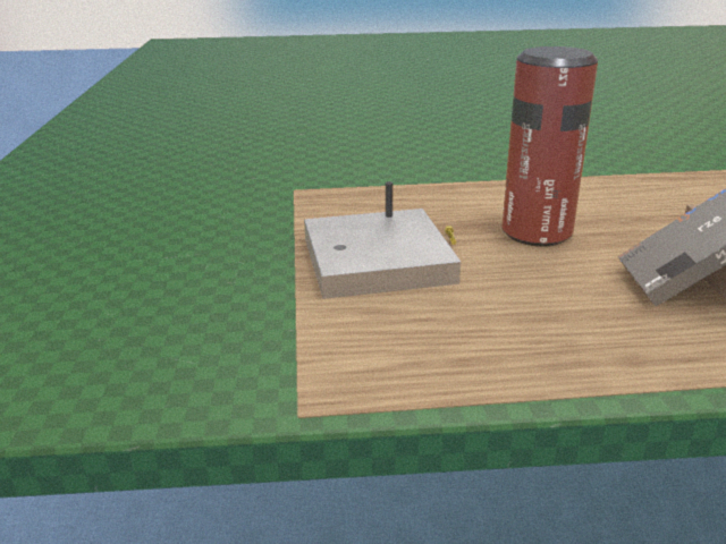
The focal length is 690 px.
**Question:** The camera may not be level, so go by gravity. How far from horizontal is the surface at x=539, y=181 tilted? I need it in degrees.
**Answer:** 90

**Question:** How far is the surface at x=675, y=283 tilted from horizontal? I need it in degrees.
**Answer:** 89

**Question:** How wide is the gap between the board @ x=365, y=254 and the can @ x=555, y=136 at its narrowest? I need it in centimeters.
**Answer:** 5.6

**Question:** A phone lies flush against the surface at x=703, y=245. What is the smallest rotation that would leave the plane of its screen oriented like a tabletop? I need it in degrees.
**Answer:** 37

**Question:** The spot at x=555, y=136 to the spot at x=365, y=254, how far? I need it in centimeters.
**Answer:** 15.0

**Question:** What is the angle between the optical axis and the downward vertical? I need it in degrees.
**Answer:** 62

